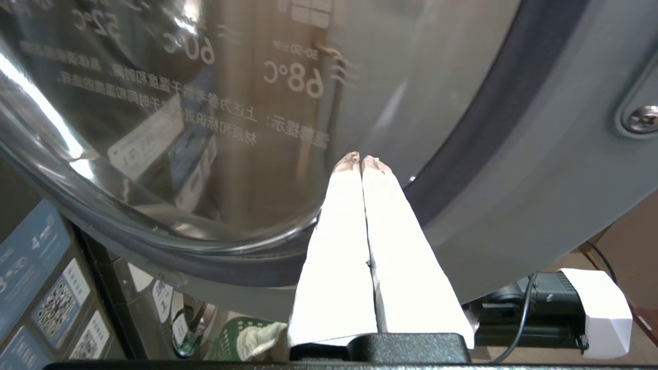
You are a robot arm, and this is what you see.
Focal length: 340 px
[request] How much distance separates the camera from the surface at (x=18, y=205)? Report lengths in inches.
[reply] 18.0 inches, roughly.
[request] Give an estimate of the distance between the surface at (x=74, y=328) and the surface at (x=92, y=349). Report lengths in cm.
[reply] They're about 8.8 centimeters apart.
